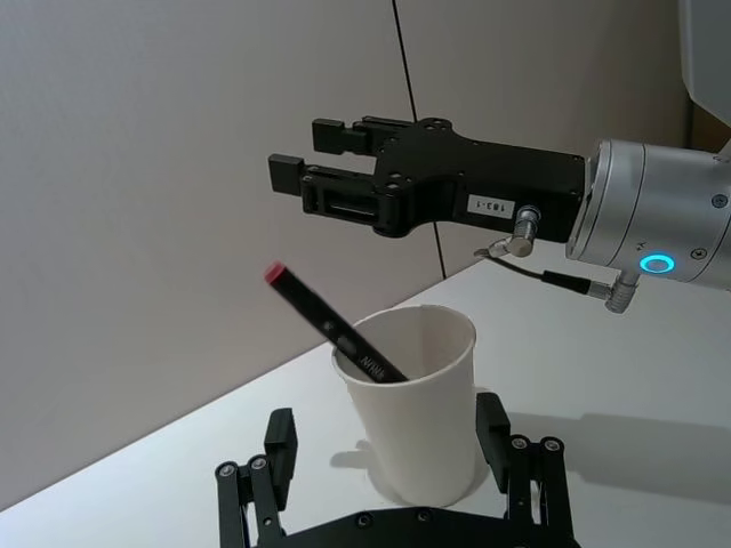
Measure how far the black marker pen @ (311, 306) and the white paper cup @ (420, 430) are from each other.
3.7 inches
